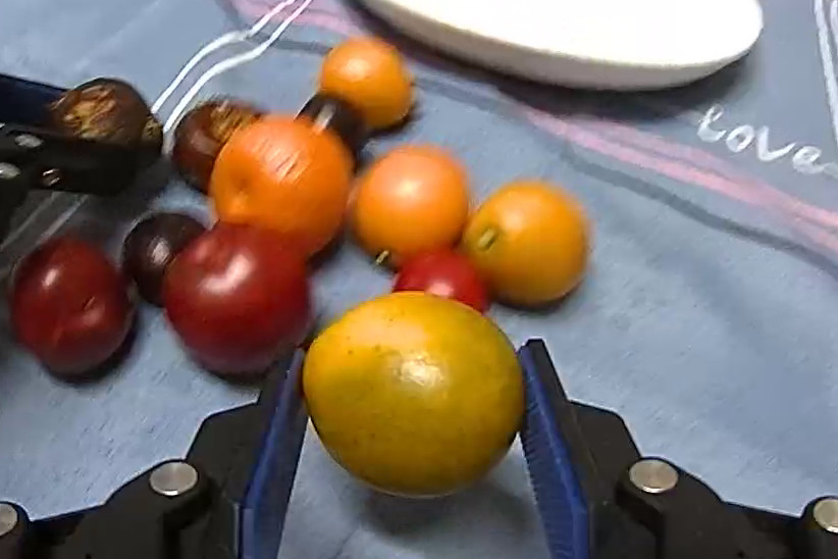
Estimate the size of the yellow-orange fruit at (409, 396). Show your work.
Real size ≈ 3.7 cm
Opposite edges: (317, 432), (516, 356)
Size in the image = √((516 − 317)² + (432 − 356)²) = 213 px
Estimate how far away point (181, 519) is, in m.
0.068
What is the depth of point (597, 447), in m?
0.083
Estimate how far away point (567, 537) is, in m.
0.073
